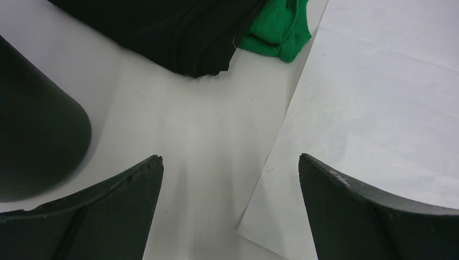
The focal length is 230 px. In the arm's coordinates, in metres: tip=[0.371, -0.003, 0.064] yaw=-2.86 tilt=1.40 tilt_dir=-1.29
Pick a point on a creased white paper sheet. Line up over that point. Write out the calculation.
Creased white paper sheet: pixel (372, 118)
Where the gripper would land: (230, 183)
Gap right in the picture ≈ 0.139 m
Gap up in the picture ≈ 0.064 m
Picture right, in the arm's axes = (cos(yaw), sin(yaw)) = (cos(-2.86), sin(-2.86)) = (-0.961, -0.278)
Picture up, in the arm's axes = (-sin(yaw), cos(yaw)) = (0.278, -0.961)
Move = gap right × picture right + gap up × picture up = 0.139 × (-0.961, -0.278) + 0.064 × (0.278, -0.961) = (-0.116, -0.100) m
New position = tip + move = (0.371, -0.003) + (-0.116, -0.100) = (0.255, -0.103) m
Distance to move = √((-0.116)² + (-0.100)²) = 0.153 m
Already lined up (within 0.02 m)? 0.153 ≥ 0.02, so no
